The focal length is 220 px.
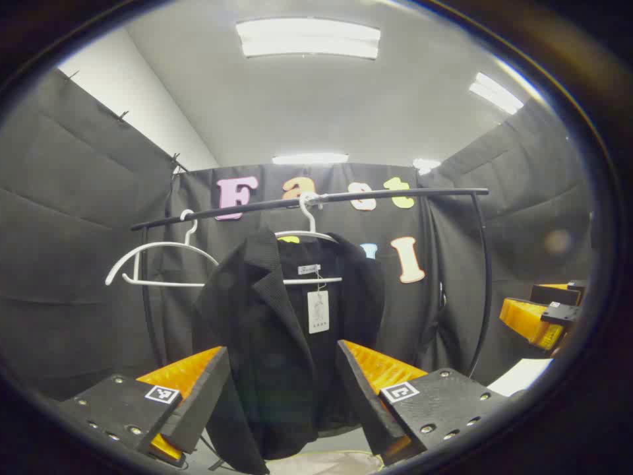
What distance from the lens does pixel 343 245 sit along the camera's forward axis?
1.445 ft

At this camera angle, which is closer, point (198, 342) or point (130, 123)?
point (198, 342)

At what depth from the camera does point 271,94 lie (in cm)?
175.4

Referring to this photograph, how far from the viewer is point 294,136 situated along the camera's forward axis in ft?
8.278

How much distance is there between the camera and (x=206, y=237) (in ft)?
3.746

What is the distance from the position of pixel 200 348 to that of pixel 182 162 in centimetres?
217.2

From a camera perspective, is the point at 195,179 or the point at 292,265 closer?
the point at 292,265

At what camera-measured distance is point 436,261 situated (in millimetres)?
1064

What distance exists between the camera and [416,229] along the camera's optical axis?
1186 mm

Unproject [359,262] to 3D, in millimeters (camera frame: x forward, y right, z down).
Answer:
(408, 86, 56)

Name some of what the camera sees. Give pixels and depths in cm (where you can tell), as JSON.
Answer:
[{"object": "white paper tag", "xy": [318, 311], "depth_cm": 41.0}, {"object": "black jacket", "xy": [281, 343], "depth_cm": 27.8}, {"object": "thin black rail", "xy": [320, 199], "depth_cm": 44.4}, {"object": "empty white hanger", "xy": [159, 260]}, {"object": "laundry hamper", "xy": [330, 463]}]

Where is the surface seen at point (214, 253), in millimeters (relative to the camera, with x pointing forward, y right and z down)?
(1124, -591, 108)

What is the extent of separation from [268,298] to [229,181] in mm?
1281

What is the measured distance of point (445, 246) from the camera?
102.3 centimetres

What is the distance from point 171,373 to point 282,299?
0.641ft

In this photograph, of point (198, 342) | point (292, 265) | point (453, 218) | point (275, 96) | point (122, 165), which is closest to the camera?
point (198, 342)

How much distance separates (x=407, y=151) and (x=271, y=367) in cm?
326.3

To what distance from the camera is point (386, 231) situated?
1203 millimetres
